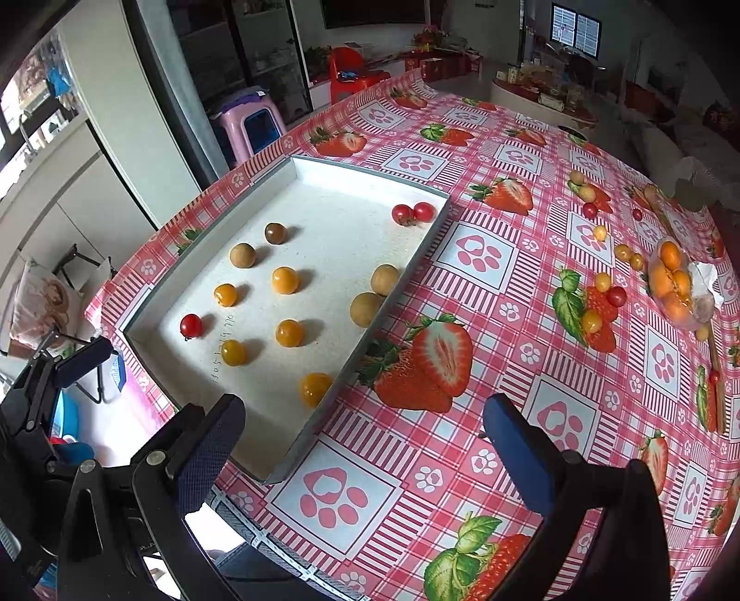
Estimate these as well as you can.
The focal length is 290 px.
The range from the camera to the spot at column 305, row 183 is 33cm.
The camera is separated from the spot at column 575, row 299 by 22cm.
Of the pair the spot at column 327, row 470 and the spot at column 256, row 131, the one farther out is the spot at column 256, row 131.
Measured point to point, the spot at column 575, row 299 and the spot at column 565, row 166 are 29cm apart.
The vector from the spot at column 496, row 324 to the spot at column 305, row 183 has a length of 28cm.
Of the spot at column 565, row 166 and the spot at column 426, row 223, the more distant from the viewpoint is the spot at column 565, row 166.
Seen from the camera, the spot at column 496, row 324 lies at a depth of 22cm.
